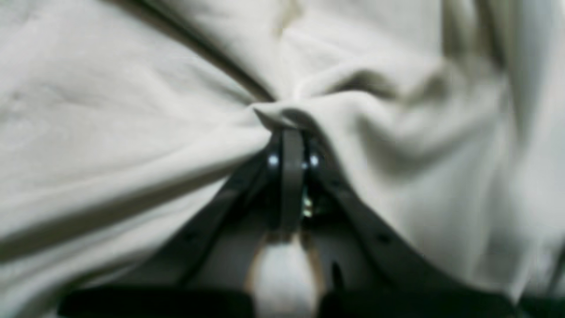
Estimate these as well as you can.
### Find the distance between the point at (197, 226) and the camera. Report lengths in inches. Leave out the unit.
2.6

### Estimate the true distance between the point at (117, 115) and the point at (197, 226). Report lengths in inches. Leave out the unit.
3.5

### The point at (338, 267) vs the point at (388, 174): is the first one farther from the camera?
no

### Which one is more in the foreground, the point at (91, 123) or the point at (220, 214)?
point at (220, 214)

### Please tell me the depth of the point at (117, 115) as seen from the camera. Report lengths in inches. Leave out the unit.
4.7

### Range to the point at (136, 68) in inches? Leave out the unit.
4.8

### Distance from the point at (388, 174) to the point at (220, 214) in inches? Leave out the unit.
3.6

